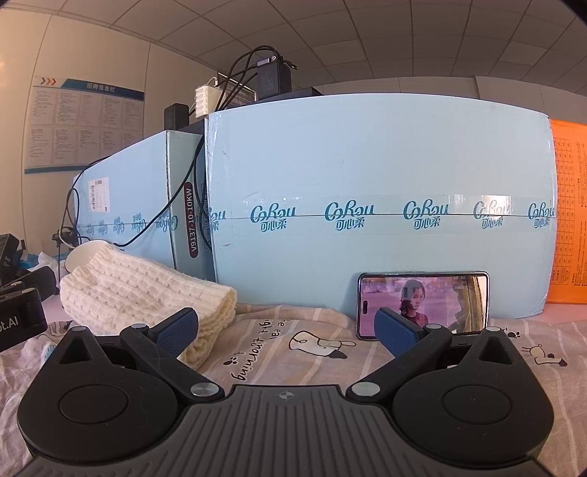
Which is more close to camera, the surface at x=502, y=210 or the surface at x=298, y=85?
Between the surface at x=502, y=210 and the surface at x=298, y=85, the one more in the foreground is the surface at x=502, y=210.

Which is more close to camera, the surface at x=181, y=75 or the surface at x=377, y=29?
Between the surface at x=181, y=75 and the surface at x=377, y=29, the one more in the foreground is the surface at x=377, y=29.

Which is more close to camera, the surface at x=443, y=40 or the surface at x=297, y=267?
Between the surface at x=443, y=40 and the surface at x=297, y=267, the one more in the foreground is the surface at x=297, y=267.

Looking at this photo, what's the depth of the surface at x=405, y=61? In m, please.
The surface at x=405, y=61 has a depth from the camera of 2.71 m.

Quick check: how far is the surface at x=298, y=85 from the surface at x=502, y=210? In m, please.
Measured in 3D, the distance from the surface at x=298, y=85 to the surface at x=502, y=210 is 4.19 m.

How far is the surface at x=377, y=29 away from the surface at x=443, y=40? In m, please.
The estimated distance from the surface at x=443, y=40 to the surface at x=377, y=29 is 0.81 m.

